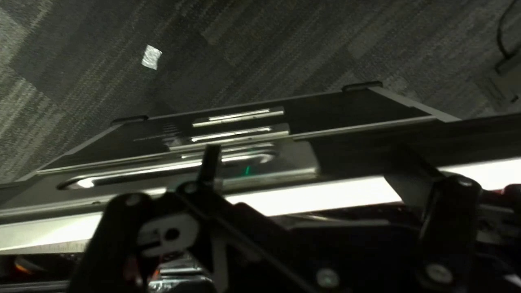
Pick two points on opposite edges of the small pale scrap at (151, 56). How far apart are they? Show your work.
True span: about 6.7 cm
Edge pixels: (148, 67), (154, 47)
Span in pixels = sqrt((154 - 148)^2 + (67 - 47)^2) = 21 px
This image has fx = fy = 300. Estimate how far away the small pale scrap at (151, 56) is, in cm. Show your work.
Depth = focal length * true span / span in pixels = 300 * 6.7 / 21 = 95.7 cm
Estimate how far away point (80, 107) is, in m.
1.05
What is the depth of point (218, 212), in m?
0.09
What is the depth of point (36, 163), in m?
1.13
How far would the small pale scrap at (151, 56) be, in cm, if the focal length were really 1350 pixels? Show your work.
Depth = focal length * true span / span in pixels = 1350 * 6.7 / 21 = 430.7 cm
